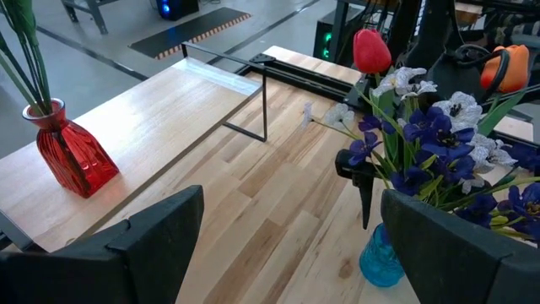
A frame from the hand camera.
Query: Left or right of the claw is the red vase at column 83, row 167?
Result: left
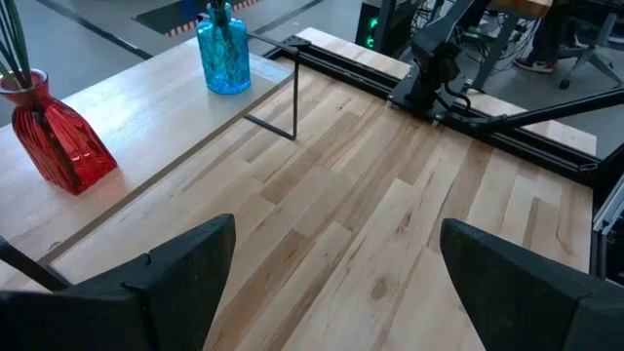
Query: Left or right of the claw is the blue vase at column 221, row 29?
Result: left
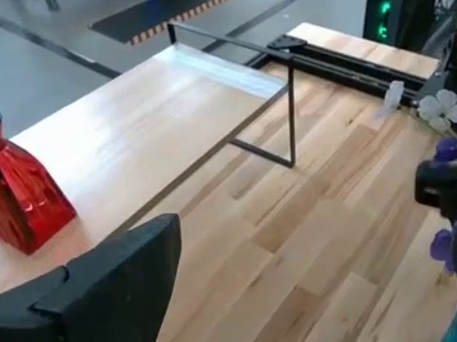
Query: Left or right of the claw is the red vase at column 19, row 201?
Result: left
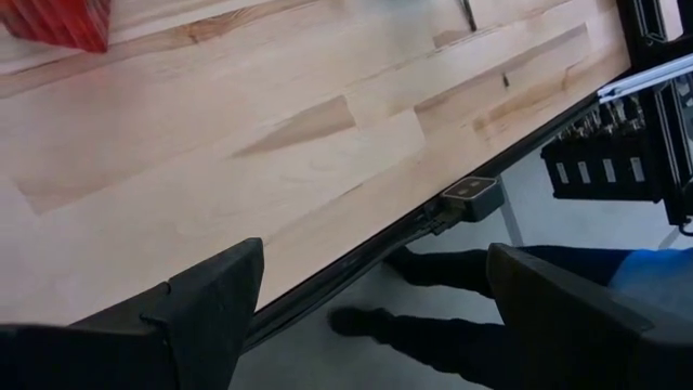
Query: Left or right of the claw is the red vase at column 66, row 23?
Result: left
